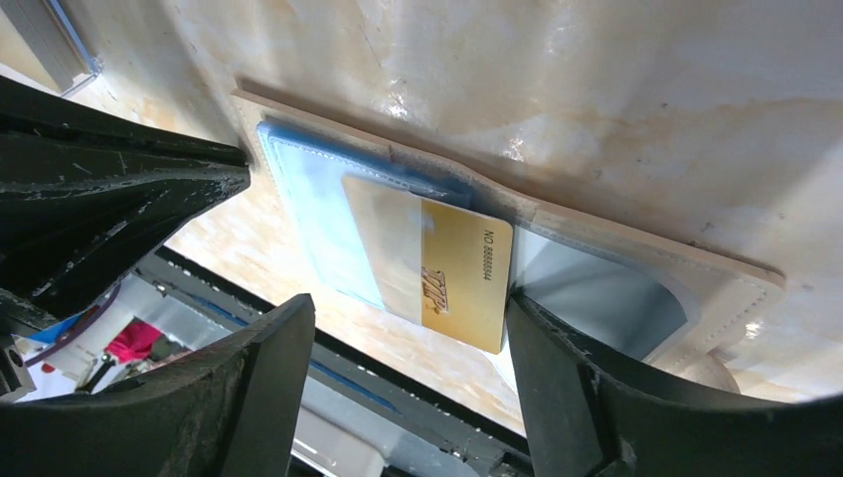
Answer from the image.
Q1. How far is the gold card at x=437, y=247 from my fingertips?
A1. 0.9 in

